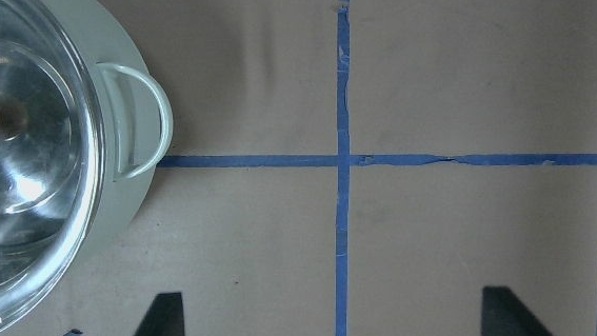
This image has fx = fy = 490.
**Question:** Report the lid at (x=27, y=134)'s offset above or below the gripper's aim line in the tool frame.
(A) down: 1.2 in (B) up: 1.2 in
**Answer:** (B) up: 1.2 in

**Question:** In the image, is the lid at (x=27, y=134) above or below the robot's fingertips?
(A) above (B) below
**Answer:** (A) above

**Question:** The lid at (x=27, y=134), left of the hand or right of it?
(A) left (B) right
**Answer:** (A) left

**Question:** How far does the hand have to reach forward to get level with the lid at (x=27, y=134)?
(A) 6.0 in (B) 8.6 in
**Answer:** (B) 8.6 in

